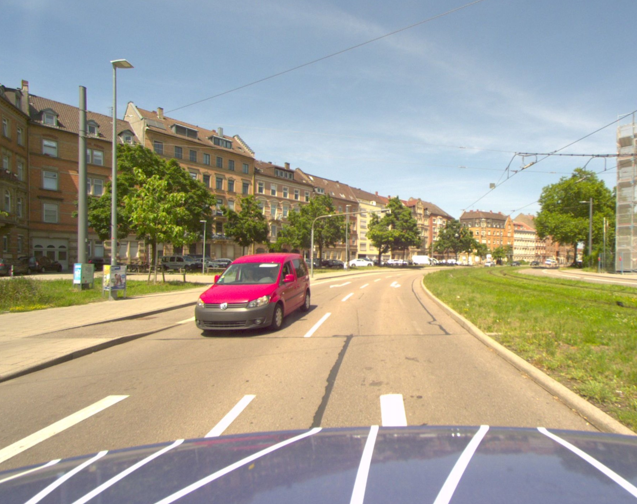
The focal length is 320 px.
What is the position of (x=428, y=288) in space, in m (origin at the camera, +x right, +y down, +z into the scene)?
(5.62, 1.84, 15.57)

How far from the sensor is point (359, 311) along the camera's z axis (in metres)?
10.6

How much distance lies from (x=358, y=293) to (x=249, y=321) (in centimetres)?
1005

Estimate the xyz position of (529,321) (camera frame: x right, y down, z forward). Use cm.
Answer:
(520, 170, 713)

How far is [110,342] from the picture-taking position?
7.59m

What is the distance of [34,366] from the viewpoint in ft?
19.8

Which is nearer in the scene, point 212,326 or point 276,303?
point 212,326

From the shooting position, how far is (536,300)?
1082 cm

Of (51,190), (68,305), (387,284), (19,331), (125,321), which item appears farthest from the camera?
(51,190)

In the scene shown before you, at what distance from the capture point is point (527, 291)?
1420 cm

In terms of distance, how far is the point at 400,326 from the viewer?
26.1ft

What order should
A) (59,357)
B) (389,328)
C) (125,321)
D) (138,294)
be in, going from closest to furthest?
1. (59,357)
2. (389,328)
3. (125,321)
4. (138,294)

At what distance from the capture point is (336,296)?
15353 mm

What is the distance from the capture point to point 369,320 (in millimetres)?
8977

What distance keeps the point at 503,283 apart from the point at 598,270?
832 inches

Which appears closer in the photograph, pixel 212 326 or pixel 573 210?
pixel 212 326

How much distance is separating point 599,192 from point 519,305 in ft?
176

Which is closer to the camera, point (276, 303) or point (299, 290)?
point (276, 303)

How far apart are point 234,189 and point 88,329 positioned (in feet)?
162

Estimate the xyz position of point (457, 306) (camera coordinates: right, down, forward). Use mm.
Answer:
(4430, 1710, 9575)

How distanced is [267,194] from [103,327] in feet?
172

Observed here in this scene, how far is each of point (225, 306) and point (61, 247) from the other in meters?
44.5

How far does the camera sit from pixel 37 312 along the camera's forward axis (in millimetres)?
10721
